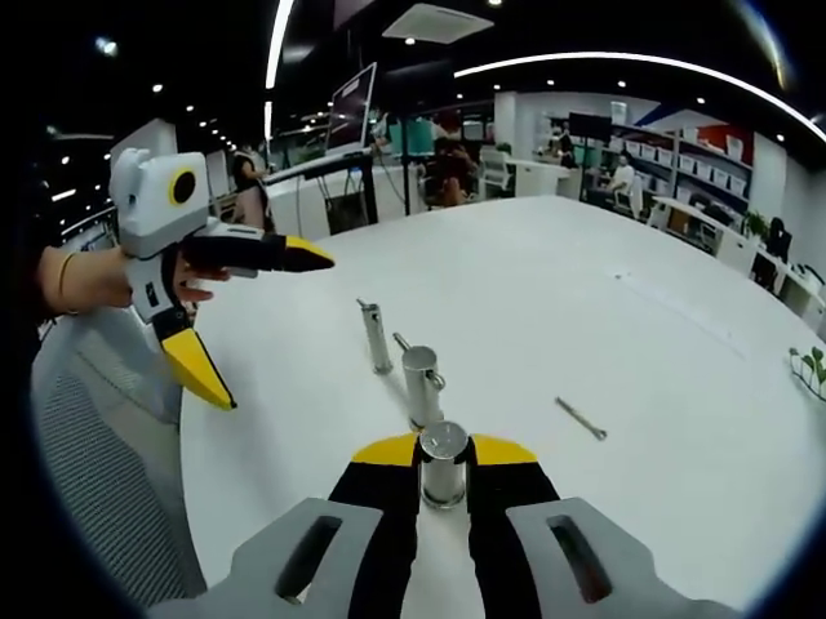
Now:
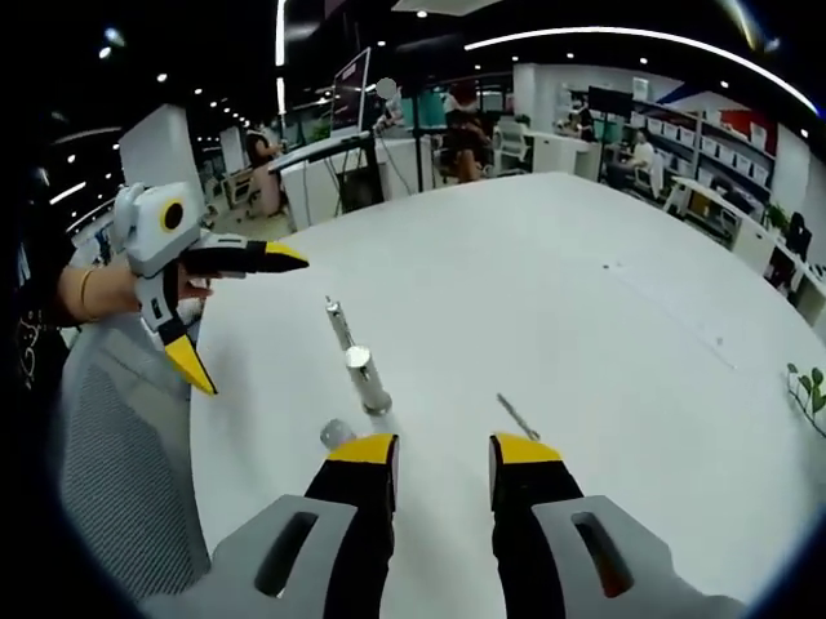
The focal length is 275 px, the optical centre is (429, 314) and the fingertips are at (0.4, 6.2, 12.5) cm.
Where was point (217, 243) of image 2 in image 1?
[227, 232]
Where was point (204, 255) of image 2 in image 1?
[210, 246]
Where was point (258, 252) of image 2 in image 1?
[276, 246]
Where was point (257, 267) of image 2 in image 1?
[273, 264]
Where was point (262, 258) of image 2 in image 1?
[280, 254]
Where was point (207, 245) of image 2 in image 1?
[215, 233]
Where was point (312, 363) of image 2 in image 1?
[333, 377]
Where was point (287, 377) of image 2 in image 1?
[303, 392]
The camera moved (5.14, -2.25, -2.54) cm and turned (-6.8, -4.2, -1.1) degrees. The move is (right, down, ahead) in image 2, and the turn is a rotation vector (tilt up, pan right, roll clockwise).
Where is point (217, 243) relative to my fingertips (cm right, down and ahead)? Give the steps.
Same point in image 1: (227, 232)
Lens distortion: noticeable, but triangulation still works here
With the camera's turn undone = (227, 232) rotated by (6.8, 4.2, 1.1) degrees = (251, 196)
Disparity in y = 196 - 243 = -47 px
Pixels from centre = 196 - 314 = -118 px
Depth = (focal length * move down - pixels from centre * move ahead) / disparity = (275 * (-2.25) - (-118) * (-2.54)) / (-47) = (-618.75 - 299.72) / (-47) = -918.47 / (-47) = 19.5 cm
Right of the camera ≈ -20.1 cm
Down from the camera ≈ -6.8 cm
Offset = (right, down, depth) - fingertips = (-20.1, -6.8, 19.5) - (0.4, 6.2, 12.5) = (-20.5, -13.0, 7.0) cm
Between the fingers? no
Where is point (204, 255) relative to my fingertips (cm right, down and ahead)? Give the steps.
Same point in image 1: (210, 246)
Lens distortion: noticeable, but triangulation still works here
With the camera's turn undone = (210, 246) rotated by (6.8, 4.2, 1.1) degrees = (236, 211)
Disparity in y = 211 - 255 = -44 px
Pixels from centre = 211 - 314 = -103 px
Depth = (focal length * move down - pixels from centre * move ahead) / disparity = (275 * (-2.25) - (-103) * (-2.54)) / (-44) = (-618.75 - 261.62) / (-44) = -880.37 / (-44) = 20.0 cm
Right of the camera ≈ -22.5 cm
Down from the camera ≈ -5.9 cm
Offset = (right, down, depth) - fingertips = (-22.5, -5.9, 20.0) - (0.4, 6.2, 12.5) = (-22.9, -12.1, 7.5) cm
Between the fingers? no
